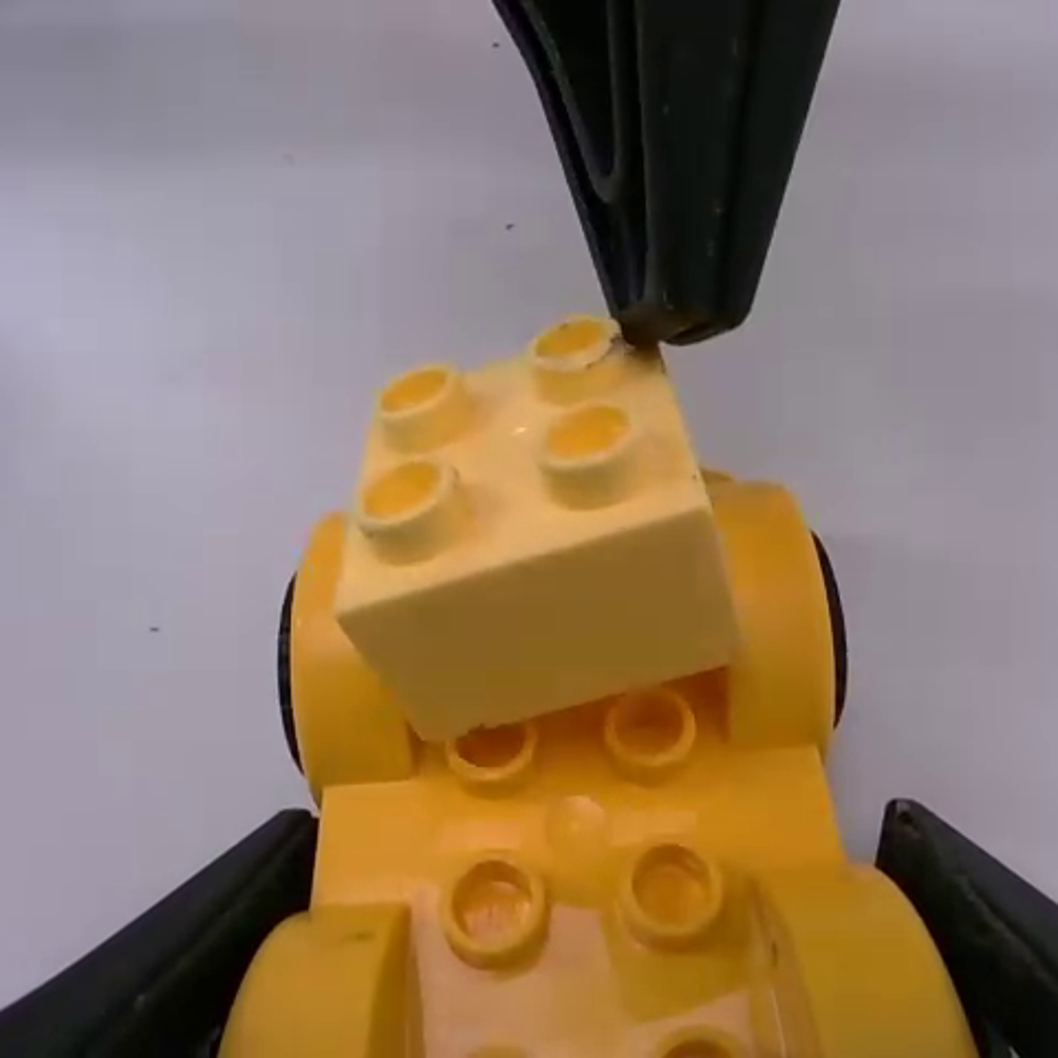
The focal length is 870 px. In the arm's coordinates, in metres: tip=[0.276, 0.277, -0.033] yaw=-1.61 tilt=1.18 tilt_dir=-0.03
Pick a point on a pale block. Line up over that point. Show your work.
Pale block: at (543, 602)
Where the gripper would land: (599, 855)
Error right in the image ≈ -0.004 m
Error up in the image ≈ 0.009 m
Image right, in the arm's axes = (cos(yaw), sin(yaw)) = (cos(-1.61), sin(-1.61)) = (-0.039, -0.999)
Image up, in the arm's axes = (-sin(yaw), cos(yaw)) = (0.999, -0.039)
Move = error right × image right + error up × image up = -0.004 × (-0.039, -0.999) + 0.009 × (0.999, -0.039) = (0.009, 0.004) m
Target = tip + move = (0.276, 0.277) + (0.009, 0.004) = (0.285, 0.281) m
Distance to move = √(0.009² + 0.004²) = 0.010 m
Lined up to begin with (within 0.02 m)? 0.010 < 0.02, so yes
